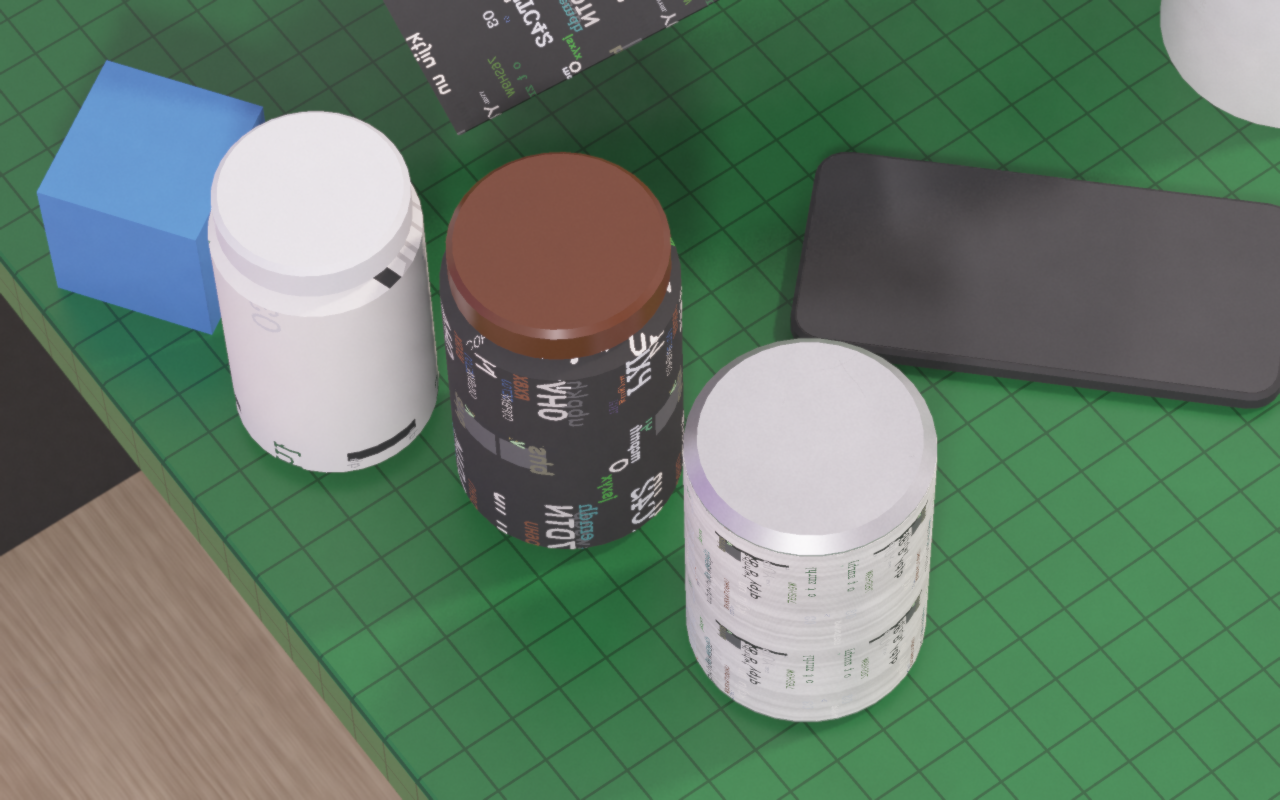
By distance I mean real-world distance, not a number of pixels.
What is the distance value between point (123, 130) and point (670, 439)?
20.5cm

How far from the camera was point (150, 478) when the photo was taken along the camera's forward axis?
1.518m

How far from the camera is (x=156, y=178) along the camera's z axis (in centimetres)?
148.3

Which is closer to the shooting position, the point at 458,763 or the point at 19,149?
the point at 458,763

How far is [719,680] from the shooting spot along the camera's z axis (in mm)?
1435

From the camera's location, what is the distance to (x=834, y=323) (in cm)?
150.5

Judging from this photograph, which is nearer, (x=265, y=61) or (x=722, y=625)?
(x=722, y=625)

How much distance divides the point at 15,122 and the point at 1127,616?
1.337 feet

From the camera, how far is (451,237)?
1.385 meters

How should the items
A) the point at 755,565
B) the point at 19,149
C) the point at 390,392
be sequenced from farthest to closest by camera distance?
1. the point at 19,149
2. the point at 390,392
3. the point at 755,565

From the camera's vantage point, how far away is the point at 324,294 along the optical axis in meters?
1.400

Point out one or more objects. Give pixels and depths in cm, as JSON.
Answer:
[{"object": "block", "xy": [142, 194], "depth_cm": 148.0}, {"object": "phone", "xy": [1044, 279], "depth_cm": 151.2}]

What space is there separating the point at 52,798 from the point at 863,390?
42.75 inches

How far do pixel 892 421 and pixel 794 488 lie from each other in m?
0.037

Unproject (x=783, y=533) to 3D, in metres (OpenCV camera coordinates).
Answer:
(0.041, 0.038, 1.346)

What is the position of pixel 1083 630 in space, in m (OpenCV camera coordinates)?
(0.137, 0.071, 1.453)

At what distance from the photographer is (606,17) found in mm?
1475

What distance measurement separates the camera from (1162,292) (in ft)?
4.951
